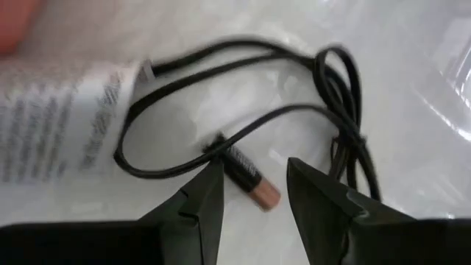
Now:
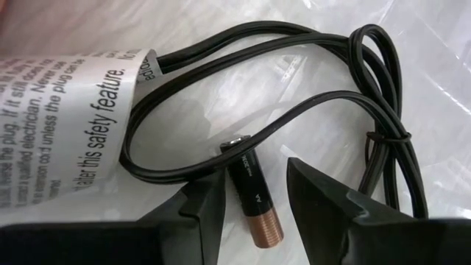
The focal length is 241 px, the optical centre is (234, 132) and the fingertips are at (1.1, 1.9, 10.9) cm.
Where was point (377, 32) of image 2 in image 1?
[340, 51]
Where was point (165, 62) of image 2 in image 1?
[158, 69]
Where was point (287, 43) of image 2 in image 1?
[262, 58]
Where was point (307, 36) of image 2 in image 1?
[278, 54]
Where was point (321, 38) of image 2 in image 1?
[290, 56]
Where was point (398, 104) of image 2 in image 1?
[357, 114]
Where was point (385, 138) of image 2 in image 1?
[346, 142]
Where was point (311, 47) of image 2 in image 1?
[282, 63]
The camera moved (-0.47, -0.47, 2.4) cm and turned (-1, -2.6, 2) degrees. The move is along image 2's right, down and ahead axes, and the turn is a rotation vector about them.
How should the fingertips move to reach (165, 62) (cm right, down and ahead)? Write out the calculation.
Match in image 1: (158, 69)
Lens distortion: small
With the camera's turn undone = (158, 69) rotated by (1, 2.6, -2) degrees = (167, 68)
Parallax in y = 68 - 62 = 6 px, too small to triangulate
Estimated depth ≈ 9.7 cm
Right of the camera = (x - centre x) · depth / focal length = (165 - 234) · 9.7 / 241 = -2.8 cm
Down from the camera = (y - centre y) · depth / focal length = (62 - 132) · 9.7 / 241 = -2.8 cm
Offset = (right, down, depth) - fingertips = (-2.8, -2.8, 9.7) - (1.1, 1.9, 10.9) = (-3.9, -4.7, -1.2) cm
Would the fingertips close on that exact spot? no
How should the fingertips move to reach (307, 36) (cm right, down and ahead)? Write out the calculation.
Match in image 1: (278, 54)
Lens distortion: small
With the camera's turn undone = (278, 54) rotated by (1, 2.6, -2) degrees = (287, 47)
Parallax in x = 287 - 307 = -20 px
Pixels from centre = 287 - 234 = 53 px
Depth = (focal length · move right - pixels from centre · move ahead) / parallax = (241 · (-0.47) - 53 · 2.4) / (-20) = (-113.27 - 127.2) / (-20) = -240.47 / (-20) = 12.0 cm
Right of the camera = (x - centre x) · depth / focal length = (307 - 234) · 12.0 / 241 = 3.6 cm
Down from the camera = (y - centre y) · depth / focal length = (36 - 132) · 12.0 / 241 = -4.8 cm
Offset = (right, down, depth) - fingertips = (3.6, -4.8, 12.0) - (1.1, 1.9, 10.9) = (2.5, -6.7, 1.1) cm
Would the fingertips close on that exact spot? no
